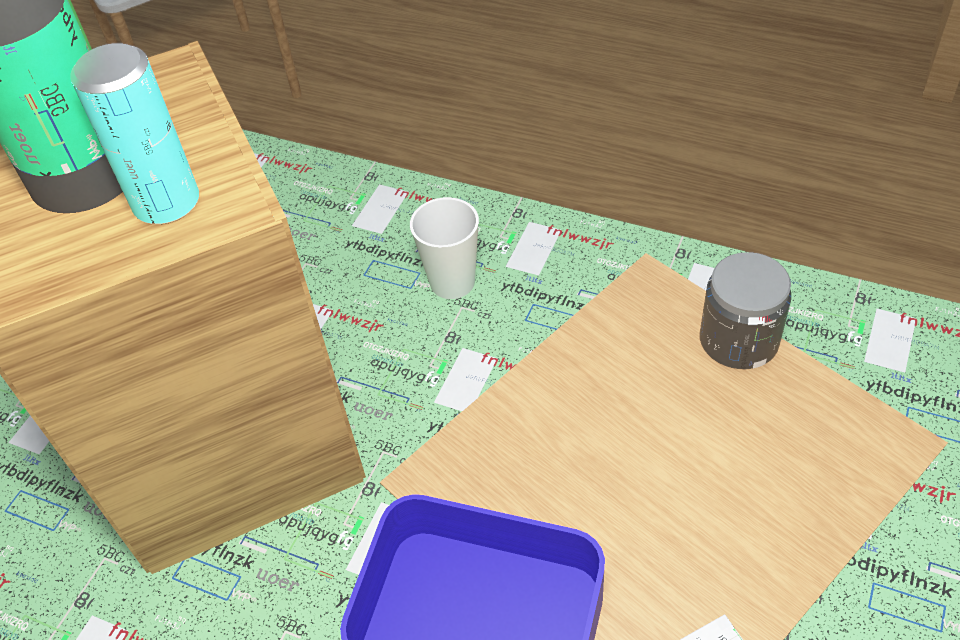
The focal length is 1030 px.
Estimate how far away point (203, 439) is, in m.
0.924
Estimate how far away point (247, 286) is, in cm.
81.6
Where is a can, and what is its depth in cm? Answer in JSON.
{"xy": [136, 132], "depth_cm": 71.9}
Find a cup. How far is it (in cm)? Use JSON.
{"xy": [451, 260], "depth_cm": 117.2}
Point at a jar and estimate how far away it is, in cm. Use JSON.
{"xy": [745, 310], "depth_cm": 106.2}
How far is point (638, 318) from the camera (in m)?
1.196
